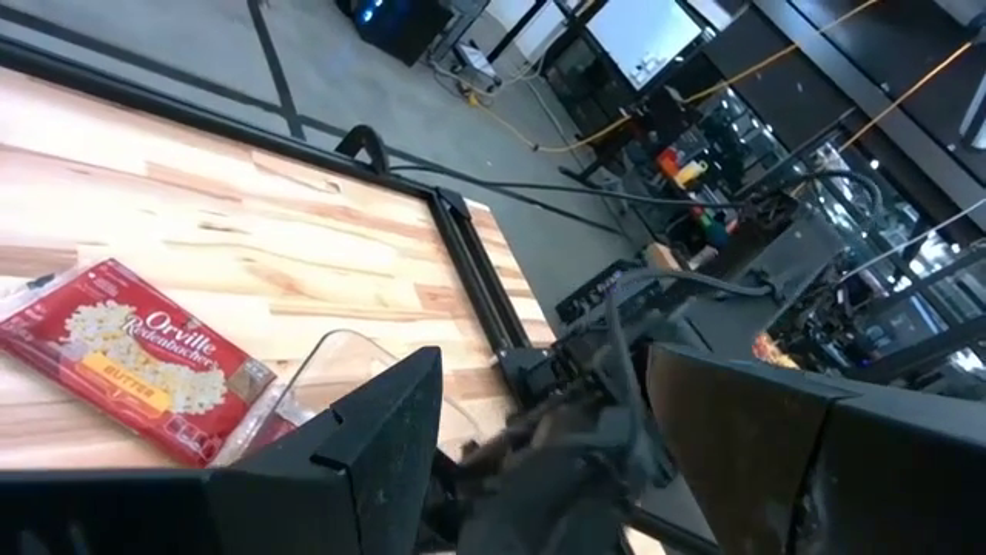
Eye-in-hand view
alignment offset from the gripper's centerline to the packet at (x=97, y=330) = Left by 304 millimeters; down by 101 millimeters
